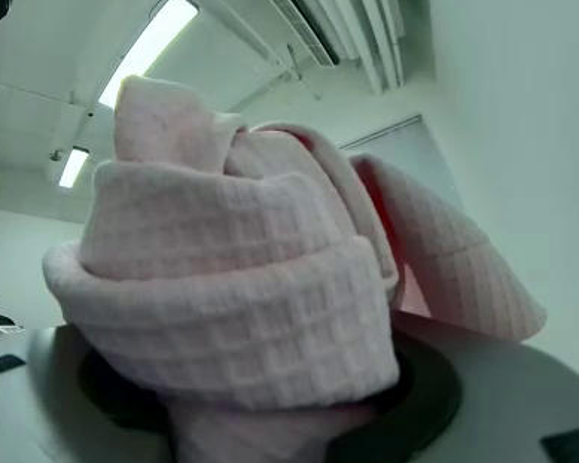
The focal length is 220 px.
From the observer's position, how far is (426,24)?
1.11 meters

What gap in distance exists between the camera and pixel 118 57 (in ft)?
4.18

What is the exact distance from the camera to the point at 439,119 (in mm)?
1613

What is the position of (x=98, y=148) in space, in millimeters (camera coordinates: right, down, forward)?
(-2533, -1009, 2237)

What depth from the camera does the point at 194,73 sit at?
1.91 m

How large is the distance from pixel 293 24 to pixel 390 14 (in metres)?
0.71

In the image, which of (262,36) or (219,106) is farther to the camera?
(219,106)

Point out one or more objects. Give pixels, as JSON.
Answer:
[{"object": "garment", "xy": [232, 280]}]

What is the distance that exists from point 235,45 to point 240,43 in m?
0.05

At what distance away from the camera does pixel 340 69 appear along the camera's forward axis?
6.824 ft

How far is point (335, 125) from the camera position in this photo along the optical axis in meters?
2.12

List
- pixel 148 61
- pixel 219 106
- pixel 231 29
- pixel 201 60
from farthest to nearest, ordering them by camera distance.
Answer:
pixel 219 106 > pixel 201 60 > pixel 231 29 > pixel 148 61

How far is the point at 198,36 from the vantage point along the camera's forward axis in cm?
149.0

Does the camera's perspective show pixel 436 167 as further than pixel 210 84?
No

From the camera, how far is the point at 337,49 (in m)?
1.48

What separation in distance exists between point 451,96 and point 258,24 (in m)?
1.87

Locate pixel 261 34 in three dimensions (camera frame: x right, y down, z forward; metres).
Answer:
(-0.243, -1.907, 1.668)

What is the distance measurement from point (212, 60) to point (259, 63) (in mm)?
527
